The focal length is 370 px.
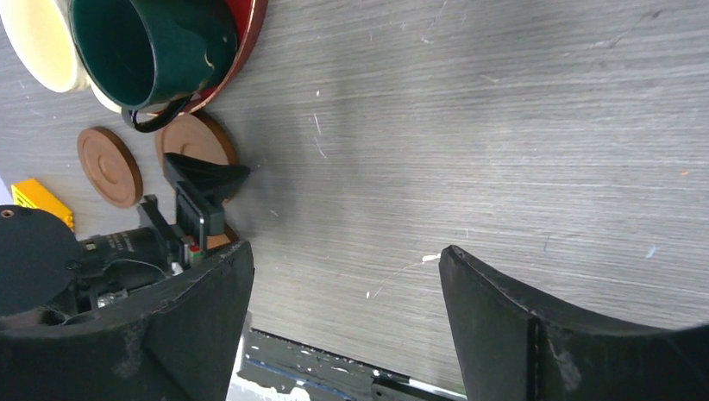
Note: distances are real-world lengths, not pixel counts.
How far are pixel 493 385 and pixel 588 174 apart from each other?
189mm

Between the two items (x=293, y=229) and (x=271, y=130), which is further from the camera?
(x=293, y=229)

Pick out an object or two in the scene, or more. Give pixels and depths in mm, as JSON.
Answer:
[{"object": "dark teal cup", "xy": [156, 46], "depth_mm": 240}]

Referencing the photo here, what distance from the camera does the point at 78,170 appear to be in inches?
21.03

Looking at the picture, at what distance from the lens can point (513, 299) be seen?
8.7 cm

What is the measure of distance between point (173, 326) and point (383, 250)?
10.27 inches

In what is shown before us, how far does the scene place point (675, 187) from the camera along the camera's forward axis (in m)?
0.21

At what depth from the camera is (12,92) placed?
0.53 m

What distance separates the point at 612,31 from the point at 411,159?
0.461ft

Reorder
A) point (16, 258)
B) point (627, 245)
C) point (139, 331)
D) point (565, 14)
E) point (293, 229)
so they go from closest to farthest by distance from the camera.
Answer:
point (139, 331) < point (16, 258) < point (565, 14) < point (627, 245) < point (293, 229)

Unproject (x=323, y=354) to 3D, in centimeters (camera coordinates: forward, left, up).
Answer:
(44.0, 3.7, -18.3)

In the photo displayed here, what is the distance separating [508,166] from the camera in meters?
0.25

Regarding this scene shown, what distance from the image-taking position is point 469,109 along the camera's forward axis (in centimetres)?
25.0

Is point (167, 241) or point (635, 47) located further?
point (167, 241)

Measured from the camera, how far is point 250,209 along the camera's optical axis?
1.294ft

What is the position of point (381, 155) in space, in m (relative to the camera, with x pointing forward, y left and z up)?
(0.295, -0.021, 0.035)

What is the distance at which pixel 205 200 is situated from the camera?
0.27 metres

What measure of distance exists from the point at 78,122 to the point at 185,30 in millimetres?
328
